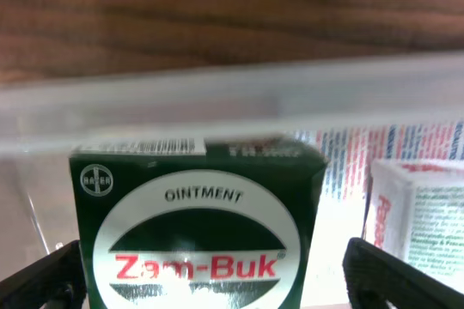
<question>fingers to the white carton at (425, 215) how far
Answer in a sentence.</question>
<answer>From the fingertips, the distance to the white carton at (425, 215) comes to 0.070 meters.</answer>
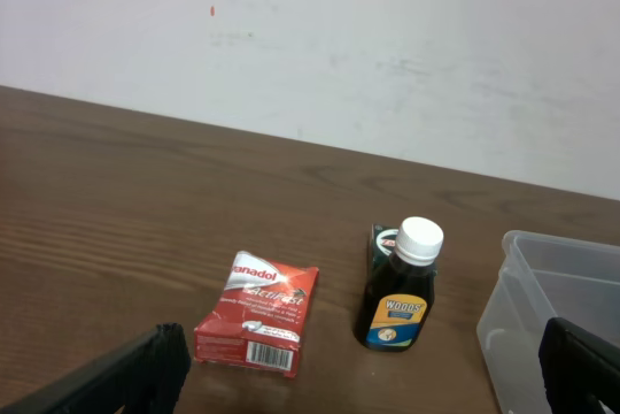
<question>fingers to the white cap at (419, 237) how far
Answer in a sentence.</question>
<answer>From the fingertips, the distance to the white cap at (419, 237) comes to 0.157 meters.</answer>
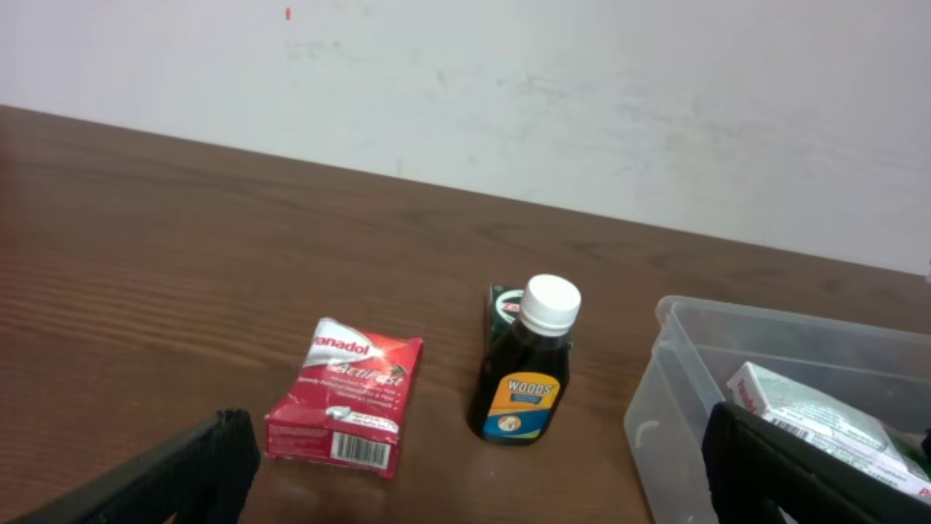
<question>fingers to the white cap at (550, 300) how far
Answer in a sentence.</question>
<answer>From the fingertips, the distance to the white cap at (550, 300) comes to 0.157 meters.</answer>
